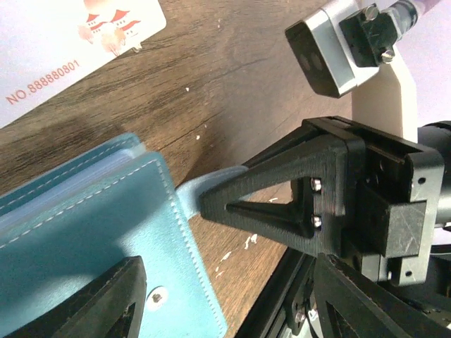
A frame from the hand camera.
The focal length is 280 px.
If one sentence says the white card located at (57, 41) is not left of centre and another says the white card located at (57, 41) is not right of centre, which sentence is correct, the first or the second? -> The second.
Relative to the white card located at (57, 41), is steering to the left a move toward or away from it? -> Toward.
